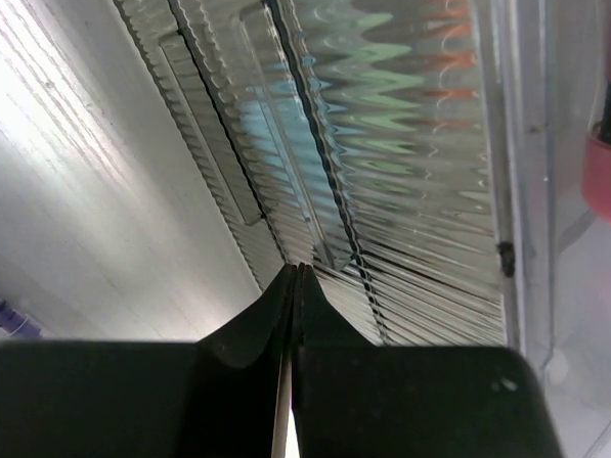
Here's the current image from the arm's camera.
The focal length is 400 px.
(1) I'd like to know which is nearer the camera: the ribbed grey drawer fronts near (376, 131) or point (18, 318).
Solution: The ribbed grey drawer fronts near (376, 131)
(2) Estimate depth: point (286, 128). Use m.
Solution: 0.110 m
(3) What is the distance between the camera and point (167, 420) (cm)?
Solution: 3.1 cm
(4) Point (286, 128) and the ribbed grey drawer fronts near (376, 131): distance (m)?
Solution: 0.031 m
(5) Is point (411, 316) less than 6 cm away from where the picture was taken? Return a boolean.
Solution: False
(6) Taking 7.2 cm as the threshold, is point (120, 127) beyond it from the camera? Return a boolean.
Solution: True
